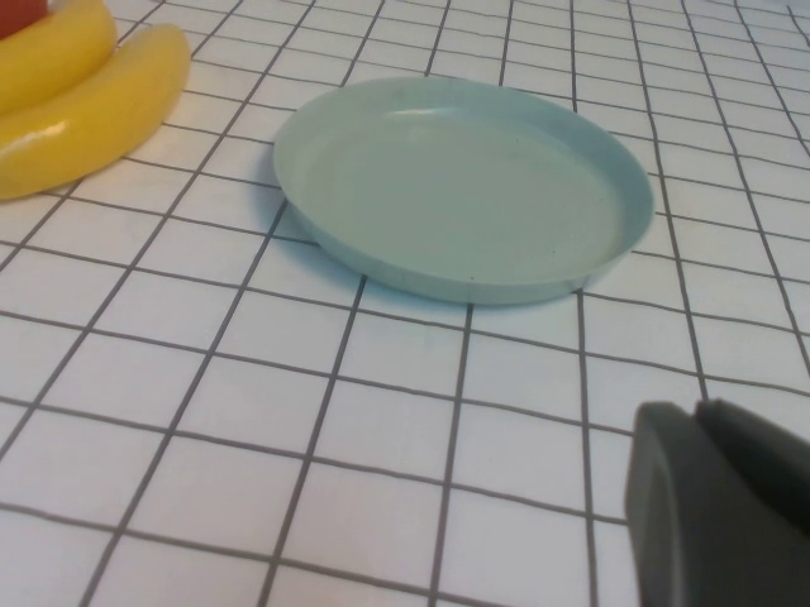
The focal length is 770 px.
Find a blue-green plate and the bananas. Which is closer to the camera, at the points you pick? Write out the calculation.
Blue-green plate: at (462, 183), depth ≈ 41.1 cm
Bananas: at (89, 108), depth ≈ 36.9 cm
Depths: 36.9 < 41.1
Closer: bananas
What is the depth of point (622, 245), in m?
0.38
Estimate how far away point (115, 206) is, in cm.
37.4
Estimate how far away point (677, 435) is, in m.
0.10
